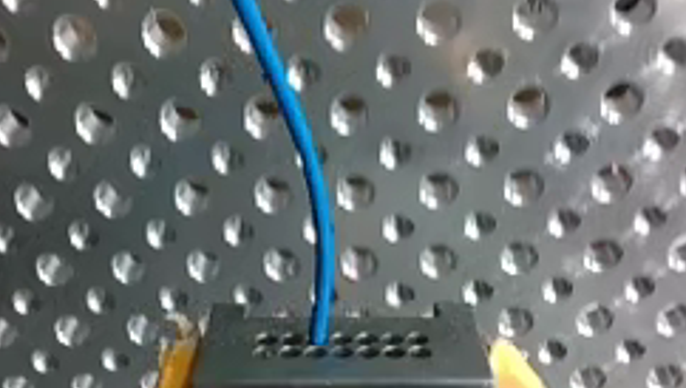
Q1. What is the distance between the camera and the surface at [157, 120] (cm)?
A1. 20.0 centimeters

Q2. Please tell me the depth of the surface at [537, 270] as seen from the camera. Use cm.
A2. 21.7 centimeters

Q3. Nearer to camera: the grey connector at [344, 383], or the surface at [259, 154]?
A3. The grey connector at [344, 383]

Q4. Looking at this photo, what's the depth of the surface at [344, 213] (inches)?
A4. 8.3 inches

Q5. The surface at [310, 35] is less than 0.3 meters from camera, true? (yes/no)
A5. Yes

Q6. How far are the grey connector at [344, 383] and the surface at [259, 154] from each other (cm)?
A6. 9.8 centimeters

